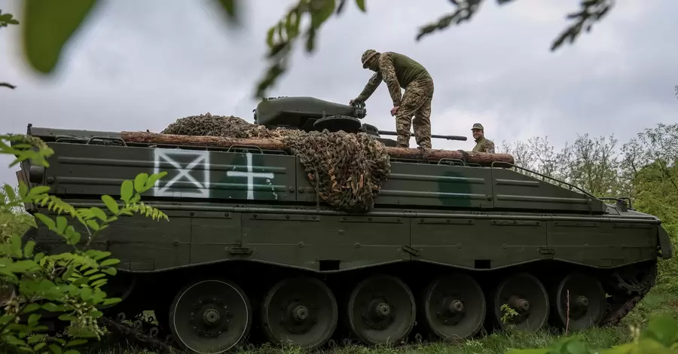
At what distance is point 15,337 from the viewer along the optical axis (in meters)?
2.35

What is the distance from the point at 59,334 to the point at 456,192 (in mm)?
4477

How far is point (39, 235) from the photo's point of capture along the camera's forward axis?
17.7 feet

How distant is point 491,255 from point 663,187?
7.83 meters

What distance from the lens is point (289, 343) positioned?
6289mm

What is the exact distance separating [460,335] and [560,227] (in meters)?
1.93

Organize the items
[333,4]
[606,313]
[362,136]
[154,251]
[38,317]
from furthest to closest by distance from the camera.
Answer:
[606,313]
[362,136]
[154,251]
[38,317]
[333,4]

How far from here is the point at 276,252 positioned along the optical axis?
6.23 m

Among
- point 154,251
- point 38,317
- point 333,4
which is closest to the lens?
point 333,4

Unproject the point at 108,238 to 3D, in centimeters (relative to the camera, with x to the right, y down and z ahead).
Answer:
(-213, 57, 561)

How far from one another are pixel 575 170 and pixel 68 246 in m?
19.6

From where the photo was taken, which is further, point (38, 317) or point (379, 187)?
point (379, 187)

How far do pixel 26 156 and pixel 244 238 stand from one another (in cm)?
401

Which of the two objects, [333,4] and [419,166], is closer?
[333,4]

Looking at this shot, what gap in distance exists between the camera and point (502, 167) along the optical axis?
8.00 meters

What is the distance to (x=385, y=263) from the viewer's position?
6.65 meters

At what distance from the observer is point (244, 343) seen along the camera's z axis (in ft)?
20.5

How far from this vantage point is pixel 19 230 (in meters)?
5.40

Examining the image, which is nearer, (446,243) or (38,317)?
(38,317)

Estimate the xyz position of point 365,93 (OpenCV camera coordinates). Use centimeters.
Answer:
(37, -115, 833)

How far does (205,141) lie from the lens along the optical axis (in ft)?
21.4

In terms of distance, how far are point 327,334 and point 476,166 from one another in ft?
9.67

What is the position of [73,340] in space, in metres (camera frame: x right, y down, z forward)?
(-1.13, 0.70, 2.59)
